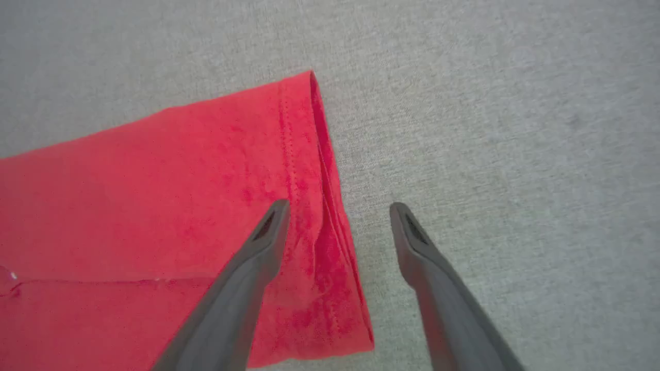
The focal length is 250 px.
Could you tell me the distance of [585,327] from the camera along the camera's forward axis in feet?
0.35

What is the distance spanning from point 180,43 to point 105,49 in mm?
66

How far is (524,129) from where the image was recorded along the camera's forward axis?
118 mm

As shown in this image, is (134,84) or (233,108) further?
(134,84)

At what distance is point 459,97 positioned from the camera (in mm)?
124

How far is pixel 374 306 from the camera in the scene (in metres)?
0.12

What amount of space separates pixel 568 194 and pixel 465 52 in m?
0.08

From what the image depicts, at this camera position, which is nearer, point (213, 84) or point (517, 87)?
point (517, 87)

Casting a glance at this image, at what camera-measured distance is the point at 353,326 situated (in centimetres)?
11.4

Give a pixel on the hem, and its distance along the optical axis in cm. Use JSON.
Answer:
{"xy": [322, 169], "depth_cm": 12.0}

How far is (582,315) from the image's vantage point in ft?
0.35

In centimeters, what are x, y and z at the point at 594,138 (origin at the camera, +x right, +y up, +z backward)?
(12.2, 2.2, -11.4)

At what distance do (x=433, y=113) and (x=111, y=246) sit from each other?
0.18 metres

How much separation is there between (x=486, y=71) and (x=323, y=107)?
0.271 ft

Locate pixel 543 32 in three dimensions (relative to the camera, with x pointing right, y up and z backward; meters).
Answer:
(0.108, 0.078, -0.125)

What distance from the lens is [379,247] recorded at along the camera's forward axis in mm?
120

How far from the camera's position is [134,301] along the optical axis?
0.14 meters

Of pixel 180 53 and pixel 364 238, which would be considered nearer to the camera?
pixel 364 238
